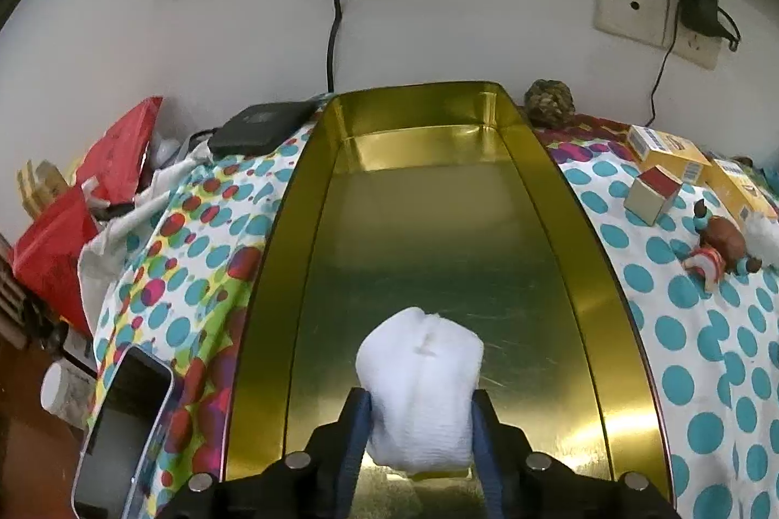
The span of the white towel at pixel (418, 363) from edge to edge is 4.0 cm.
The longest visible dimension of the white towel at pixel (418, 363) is 5.8 cm.
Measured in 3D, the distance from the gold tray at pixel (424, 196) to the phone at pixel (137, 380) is 24.0 cm.
